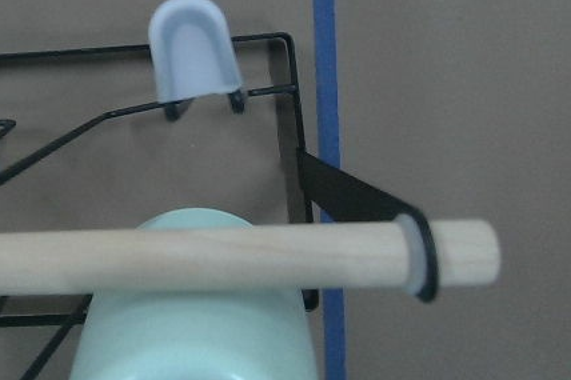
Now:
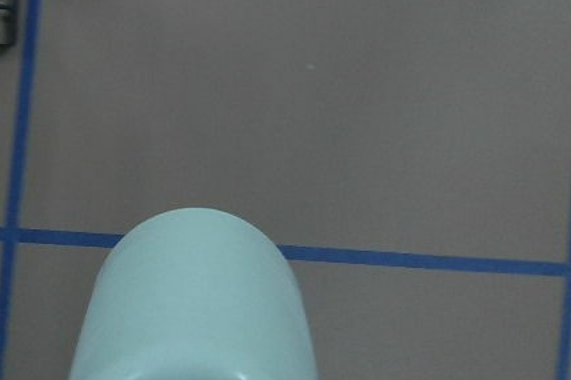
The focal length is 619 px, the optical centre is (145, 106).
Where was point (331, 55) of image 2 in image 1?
out of view
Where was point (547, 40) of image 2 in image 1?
out of view
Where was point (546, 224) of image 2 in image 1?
out of view
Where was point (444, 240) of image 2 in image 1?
out of view
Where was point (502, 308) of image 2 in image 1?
out of view
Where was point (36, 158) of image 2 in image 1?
out of view
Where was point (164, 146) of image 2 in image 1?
out of view
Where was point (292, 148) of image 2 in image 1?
out of view
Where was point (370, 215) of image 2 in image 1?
out of view
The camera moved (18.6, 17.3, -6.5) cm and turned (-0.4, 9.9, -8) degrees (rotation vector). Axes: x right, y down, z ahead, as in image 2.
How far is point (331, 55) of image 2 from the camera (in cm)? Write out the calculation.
Same point in image 1: out of view, so can't triangulate
Depth by eye ≈ 44.4 cm
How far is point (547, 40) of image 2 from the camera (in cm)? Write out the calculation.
Same point in image 1: out of view, so can't triangulate
Depth by eye ≈ 45.8 cm
